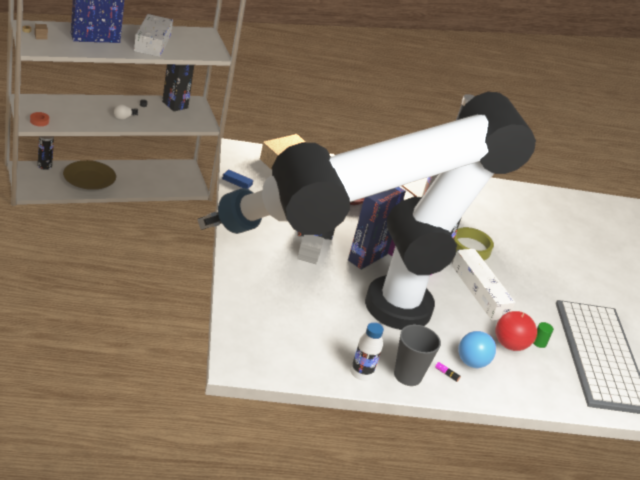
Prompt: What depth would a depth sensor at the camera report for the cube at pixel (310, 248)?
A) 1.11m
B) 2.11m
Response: B)

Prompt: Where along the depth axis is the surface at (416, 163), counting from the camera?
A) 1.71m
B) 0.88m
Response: A)

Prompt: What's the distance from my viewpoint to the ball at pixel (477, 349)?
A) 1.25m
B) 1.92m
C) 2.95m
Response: B)

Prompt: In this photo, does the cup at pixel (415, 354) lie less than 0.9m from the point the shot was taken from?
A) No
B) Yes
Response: A)

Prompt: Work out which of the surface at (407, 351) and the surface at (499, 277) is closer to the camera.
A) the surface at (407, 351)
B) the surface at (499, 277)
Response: A)

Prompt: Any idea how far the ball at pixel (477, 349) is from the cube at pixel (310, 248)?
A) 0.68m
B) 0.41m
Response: B)

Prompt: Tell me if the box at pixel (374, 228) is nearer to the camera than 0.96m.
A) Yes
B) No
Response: B)

